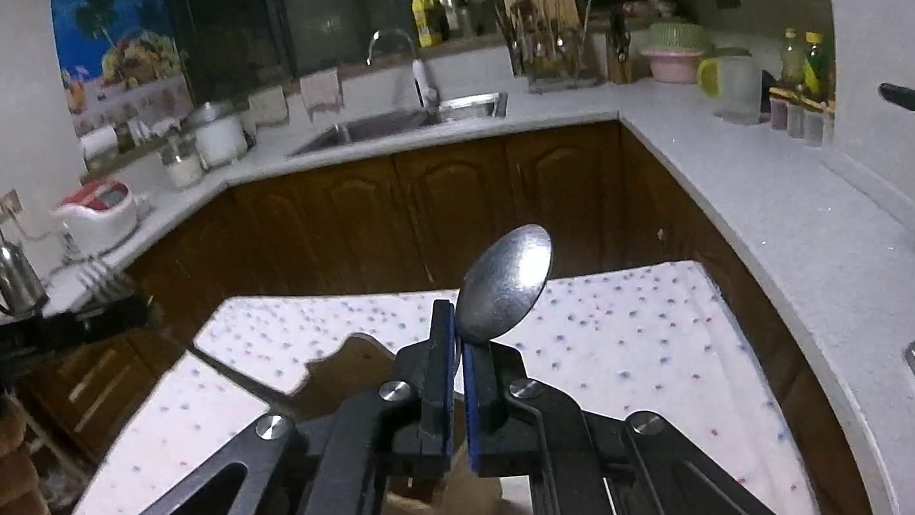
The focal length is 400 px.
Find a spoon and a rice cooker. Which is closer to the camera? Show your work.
Spoon: pixel (502, 285), depth ≈ 10.5 cm
Rice cooker: pixel (112, 200), depth ≈ 91.3 cm
Depths: 10.5 < 91.3
Closer: spoon
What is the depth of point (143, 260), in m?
0.956
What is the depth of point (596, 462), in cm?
5.7
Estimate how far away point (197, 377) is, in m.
0.456
